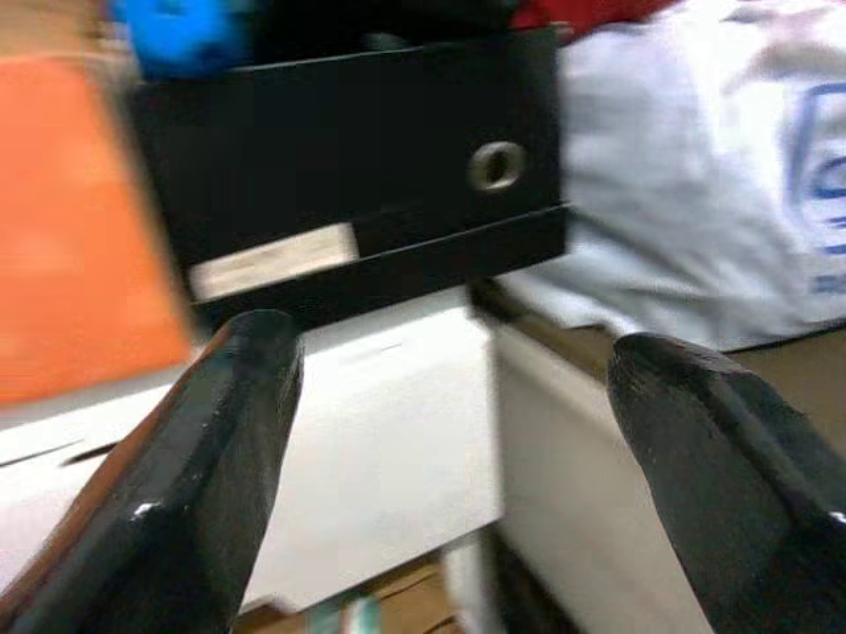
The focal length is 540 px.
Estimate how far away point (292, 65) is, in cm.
21.5
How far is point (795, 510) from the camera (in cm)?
5.7
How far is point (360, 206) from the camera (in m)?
0.254
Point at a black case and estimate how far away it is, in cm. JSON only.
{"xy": [262, 155], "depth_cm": 22.9}
